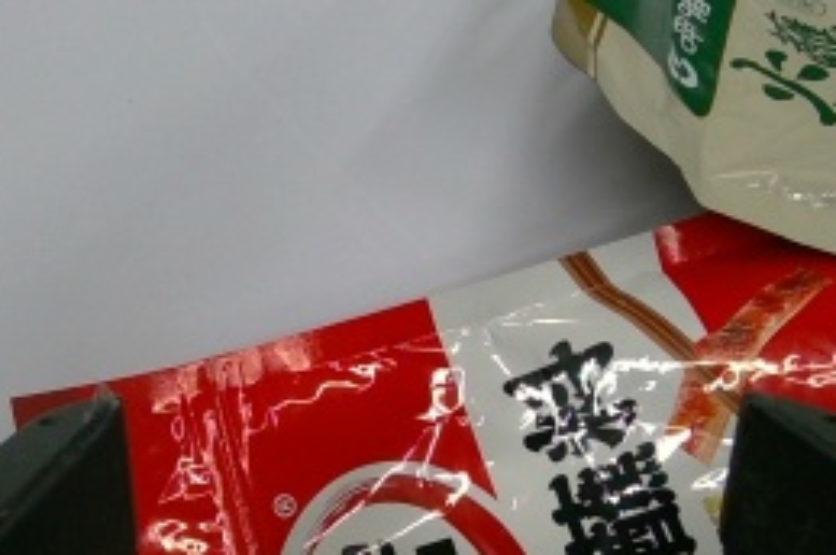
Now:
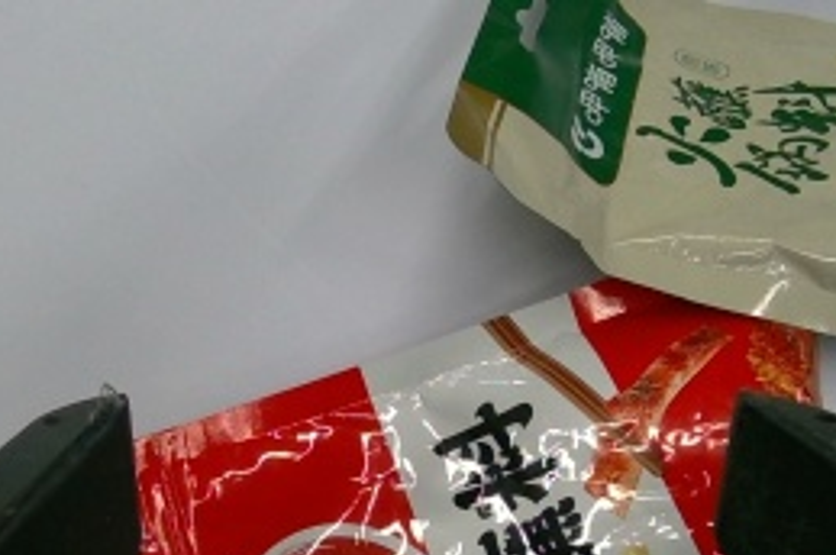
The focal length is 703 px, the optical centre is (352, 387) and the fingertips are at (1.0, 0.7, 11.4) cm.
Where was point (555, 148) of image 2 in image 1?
[653, 71]
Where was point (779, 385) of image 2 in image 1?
out of view
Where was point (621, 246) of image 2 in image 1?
[719, 180]
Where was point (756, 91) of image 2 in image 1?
out of view
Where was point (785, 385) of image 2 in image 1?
out of view
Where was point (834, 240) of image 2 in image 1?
out of view
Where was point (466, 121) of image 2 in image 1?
[567, 30]
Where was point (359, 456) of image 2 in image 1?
[425, 392]
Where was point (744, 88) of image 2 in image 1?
out of view
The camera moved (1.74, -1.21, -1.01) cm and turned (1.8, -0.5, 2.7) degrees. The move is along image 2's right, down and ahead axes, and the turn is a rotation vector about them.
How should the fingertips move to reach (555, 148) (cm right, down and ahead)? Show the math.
Match in image 1: (653, 71)
Lens distortion: small
Corrected for the turn = (653, 71) rotated by (-1.8, 0.5, -2.7) degrees = (641, 82)
Parallax in x = 641 - 555 = 86 px
Pixels from centre = 641 - 352 = 289 px
Depth = (focal length × move right - pixels from centre × move ahead) / parallax = (703 × 1.74 - 289 × (-1.01)) / 86 = (1223.22 - (-291.89)) / 86 = 1515.11 / 86 = 17.6 cm
Right of the camera = (x - centre x) × depth / focal length = (555 - 352) × 17.6 / 703 = 5.1 cm
Down from the camera = (y - centre y) × depth / focal length = (148 - 387) × 17.6 / 703 = -6.0 cm
Offset = (right, down, depth) - fingertips = (5.1, -6.0, 17.6) - (1.0, 0.7, 11.4) = (4.1, -6.7, 6.2) cm
Would closing now pinch that exact spot? no
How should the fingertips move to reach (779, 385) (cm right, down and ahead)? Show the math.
Match in image 1: out of view, so can't triangulate
Estimated depth ≈ 15.8 cm
Right of the camera = (x - centre x) × depth / focal length = (779 - 352) × 15.8 / 703 = 9.6 cm
Down from the camera = (y - centre y) × depth / focal length = (385 - 387) × 15.8 / 703 = 0.0 cm
Offset = (right, down, depth) - fingertips = (9.6, 0.0, 15.8) - (1.0, 0.7, 11.4) = (8.6, -0.7, 4.4) cm
Would closing now pinch that exact spot? no
